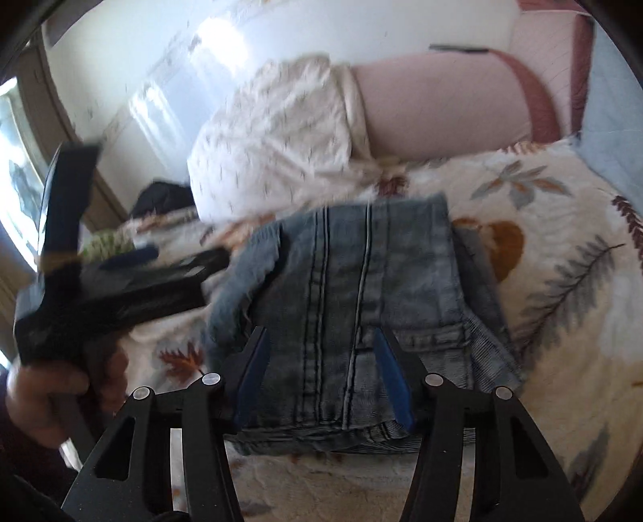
Tell me which of the pants seen at column 361, row 304 and the point at column 401, row 369 sits nearer to the lens.
The point at column 401, row 369.

In three-dimensional space, how far apart are the point at column 510, row 276 and the pants seen at column 361, row 304? Use inches.
5.8 inches.

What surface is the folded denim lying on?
It is lying on a bed covered with a leaf-patterned bedspread.

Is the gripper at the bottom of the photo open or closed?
The gripper is open, with a wide gap between its two fingers.

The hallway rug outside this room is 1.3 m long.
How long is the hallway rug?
The hallway rug is 1.3 m long.

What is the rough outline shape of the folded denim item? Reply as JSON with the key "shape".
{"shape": "rectangular"}

